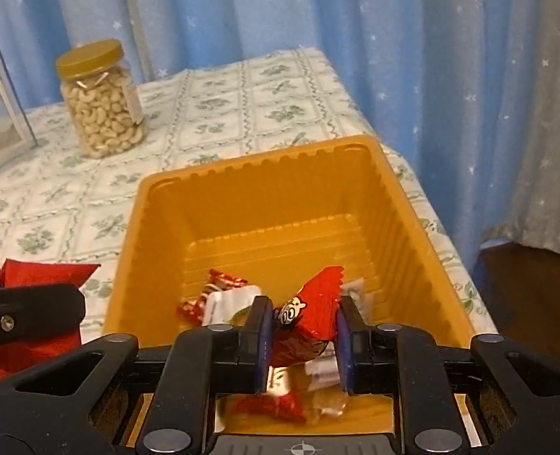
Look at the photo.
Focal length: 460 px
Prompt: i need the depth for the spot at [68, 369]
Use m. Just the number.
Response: 0.081

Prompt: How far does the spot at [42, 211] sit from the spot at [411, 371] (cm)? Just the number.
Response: 53.6

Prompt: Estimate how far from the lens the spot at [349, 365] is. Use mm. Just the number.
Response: 95

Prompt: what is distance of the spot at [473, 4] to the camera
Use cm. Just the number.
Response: 75.0

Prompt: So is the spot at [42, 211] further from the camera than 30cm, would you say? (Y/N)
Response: Y

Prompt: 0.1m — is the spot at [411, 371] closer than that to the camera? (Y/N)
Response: Y

